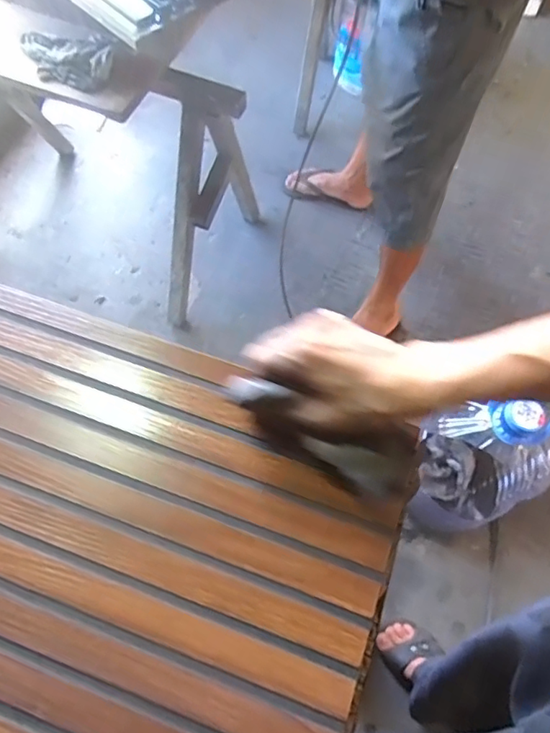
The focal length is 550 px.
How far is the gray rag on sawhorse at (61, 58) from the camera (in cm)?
99.3
